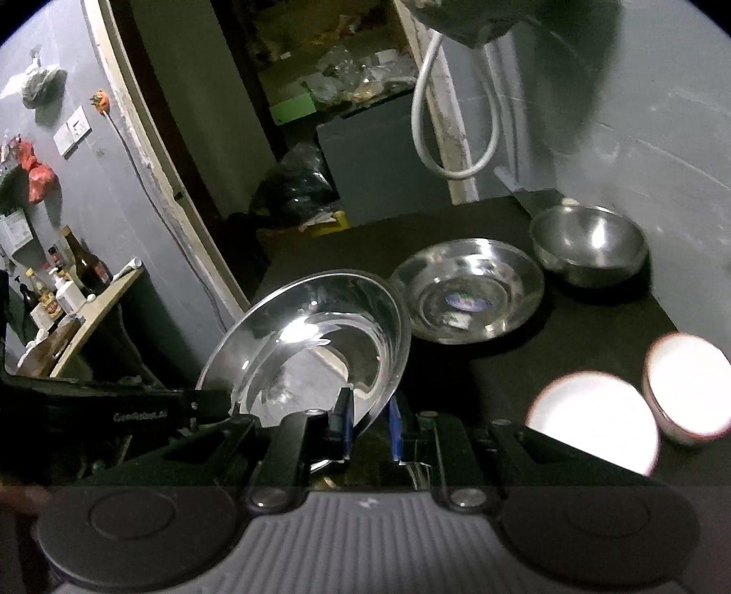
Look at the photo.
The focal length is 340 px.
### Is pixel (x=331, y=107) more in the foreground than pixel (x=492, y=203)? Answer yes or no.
No.

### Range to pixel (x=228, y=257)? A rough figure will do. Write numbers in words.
One thousand three millimetres.

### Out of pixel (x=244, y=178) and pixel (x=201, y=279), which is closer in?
Pixel (x=201, y=279).

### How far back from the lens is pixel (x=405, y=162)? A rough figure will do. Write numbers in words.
One thousand sixty-seven millimetres.

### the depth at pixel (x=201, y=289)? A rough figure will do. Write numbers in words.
Nine hundred sixty-three millimetres.

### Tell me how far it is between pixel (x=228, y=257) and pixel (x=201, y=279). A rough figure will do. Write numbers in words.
One hundred sixteen millimetres.

